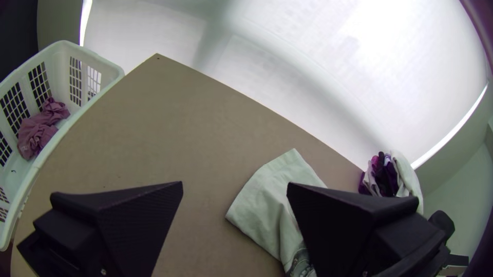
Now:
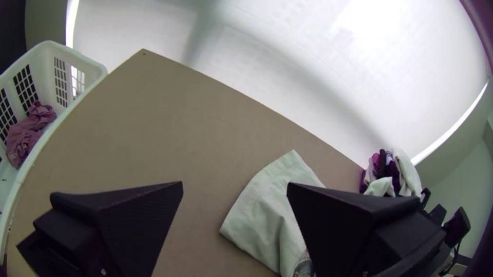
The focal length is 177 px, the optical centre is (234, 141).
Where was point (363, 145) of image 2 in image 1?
[363, 148]
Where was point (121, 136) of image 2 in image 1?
[139, 130]
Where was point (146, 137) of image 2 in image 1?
[161, 132]
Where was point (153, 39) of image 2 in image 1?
[165, 45]
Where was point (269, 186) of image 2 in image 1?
[271, 178]
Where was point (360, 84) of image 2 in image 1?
[358, 89]
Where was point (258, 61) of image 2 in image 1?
[262, 67]
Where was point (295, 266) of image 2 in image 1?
[294, 253]
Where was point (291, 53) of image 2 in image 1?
[293, 60]
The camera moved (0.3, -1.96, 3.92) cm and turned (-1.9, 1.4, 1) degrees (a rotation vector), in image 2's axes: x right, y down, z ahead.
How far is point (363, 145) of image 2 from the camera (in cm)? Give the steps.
Same point in image 1: (363, 148)
Lens distortion: too large to triangulate
Estimated depth ≈ 65.9 cm
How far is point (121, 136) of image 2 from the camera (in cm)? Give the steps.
Same point in image 1: (139, 130)
Lens distortion: too large to triangulate
Estimated depth ≈ 25.8 cm
